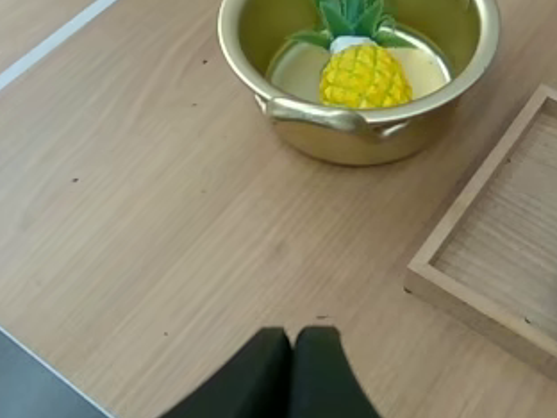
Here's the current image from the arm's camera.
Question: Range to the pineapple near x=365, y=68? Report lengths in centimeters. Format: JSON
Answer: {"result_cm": 39.5}

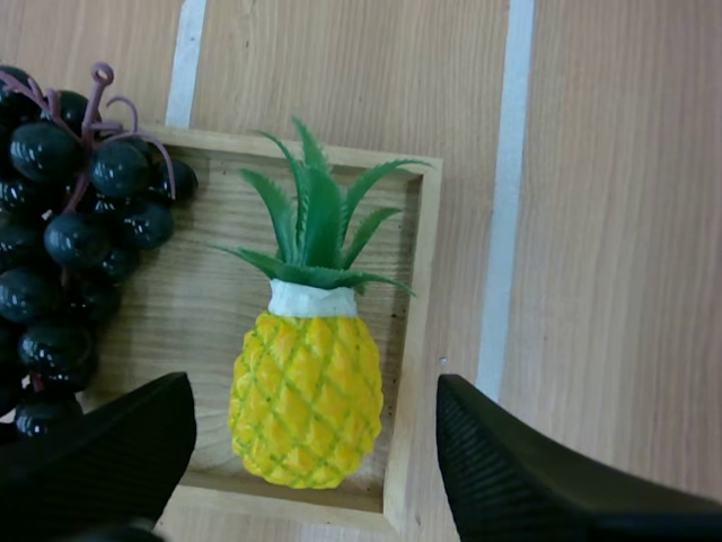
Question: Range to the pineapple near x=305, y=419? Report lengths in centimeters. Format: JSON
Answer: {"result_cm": 14.2}

